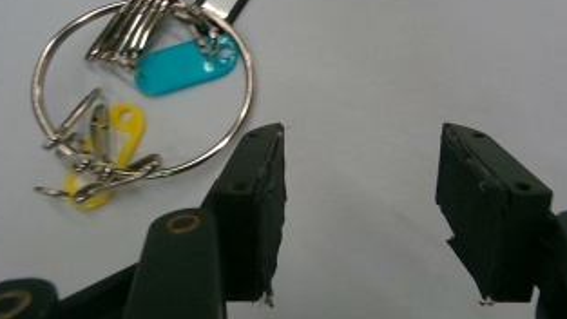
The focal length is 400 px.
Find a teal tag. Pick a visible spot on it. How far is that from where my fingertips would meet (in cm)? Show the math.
Where the fingertips would meet: pixel (360, 155), depth ≈ 11.2 cm
Teal tag: pixel (180, 67), depth ≈ 18.0 cm
Forward = object depth − fingertip depth = 18.0 − 11.2 = 6.8 cm
Right of the fingertips ≈ -7.7 cm
Down from the fingertips ≈ -3.6 cm
Straight-line distance = √(forward² + right² + down²) = √(6.8² + (-7.7)² + (-3.6)²) = 10.9 cm
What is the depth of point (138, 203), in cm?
16.5
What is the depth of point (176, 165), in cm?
16.4
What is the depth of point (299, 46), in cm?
18.2
